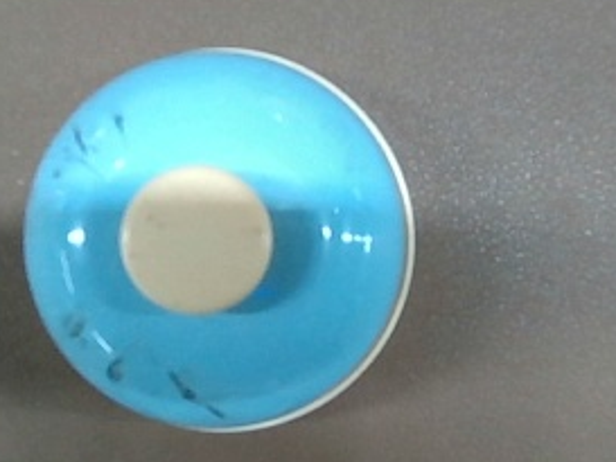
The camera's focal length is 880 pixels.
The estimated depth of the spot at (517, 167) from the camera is 15.6cm.
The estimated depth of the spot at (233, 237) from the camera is 11.5cm.
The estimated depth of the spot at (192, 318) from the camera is 12.0cm.
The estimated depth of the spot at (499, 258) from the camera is 15.6cm.
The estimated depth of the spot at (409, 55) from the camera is 15.6cm.
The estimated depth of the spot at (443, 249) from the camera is 15.6cm.
